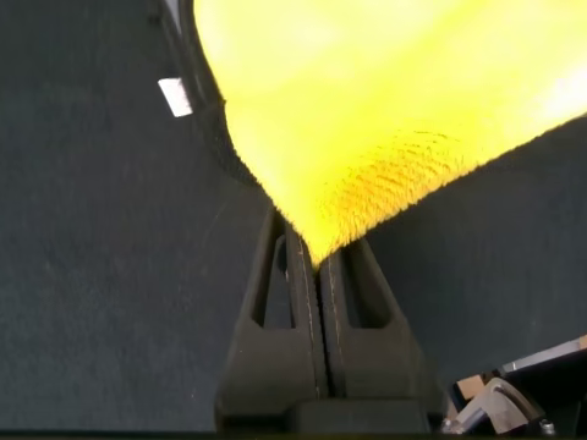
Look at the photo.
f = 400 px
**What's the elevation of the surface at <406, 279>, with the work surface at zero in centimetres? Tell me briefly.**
Measured up from the work surface, the surface at <406, 279> is at 0 centimeters.

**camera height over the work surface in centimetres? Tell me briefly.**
The lens's height over the work surface is 26 centimeters.

